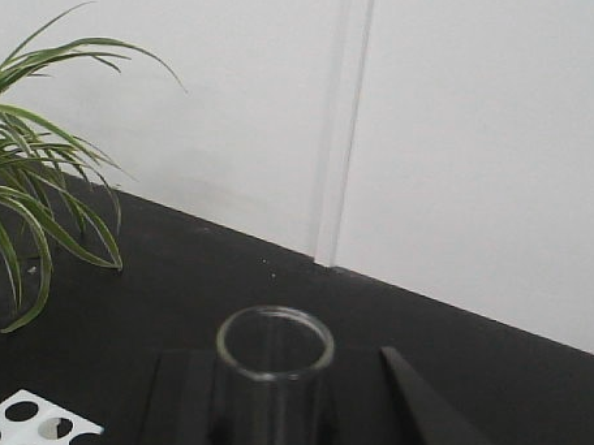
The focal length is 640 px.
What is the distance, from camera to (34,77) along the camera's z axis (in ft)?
3.639

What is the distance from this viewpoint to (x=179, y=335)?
2.389 feet

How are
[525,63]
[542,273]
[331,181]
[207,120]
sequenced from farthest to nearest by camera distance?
[207,120], [331,181], [542,273], [525,63]

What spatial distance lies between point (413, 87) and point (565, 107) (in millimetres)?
173

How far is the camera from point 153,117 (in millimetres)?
1010

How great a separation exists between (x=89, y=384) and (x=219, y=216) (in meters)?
0.421

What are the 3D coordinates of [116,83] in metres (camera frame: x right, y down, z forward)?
(-0.290, -0.223, 1.025)

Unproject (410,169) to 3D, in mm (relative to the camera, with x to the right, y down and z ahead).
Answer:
(146, -68, 834)

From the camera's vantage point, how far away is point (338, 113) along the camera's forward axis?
85.5 cm

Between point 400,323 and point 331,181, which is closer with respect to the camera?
point 400,323

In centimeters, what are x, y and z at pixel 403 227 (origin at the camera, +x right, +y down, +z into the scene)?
(14.1, 0.6, 86.5)

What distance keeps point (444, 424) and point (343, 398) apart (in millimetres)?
18

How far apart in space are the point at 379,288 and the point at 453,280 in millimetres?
98

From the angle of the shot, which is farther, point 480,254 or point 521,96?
point 480,254

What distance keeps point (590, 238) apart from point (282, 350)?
729mm

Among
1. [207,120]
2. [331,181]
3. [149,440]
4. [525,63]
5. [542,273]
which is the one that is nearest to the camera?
[149,440]

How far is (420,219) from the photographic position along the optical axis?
0.850 meters

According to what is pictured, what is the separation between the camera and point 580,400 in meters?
0.711

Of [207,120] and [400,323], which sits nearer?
[400,323]

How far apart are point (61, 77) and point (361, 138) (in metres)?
0.550

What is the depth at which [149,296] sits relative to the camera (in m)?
0.798

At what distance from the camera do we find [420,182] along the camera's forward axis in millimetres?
834

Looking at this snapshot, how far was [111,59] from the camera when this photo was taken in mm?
1008
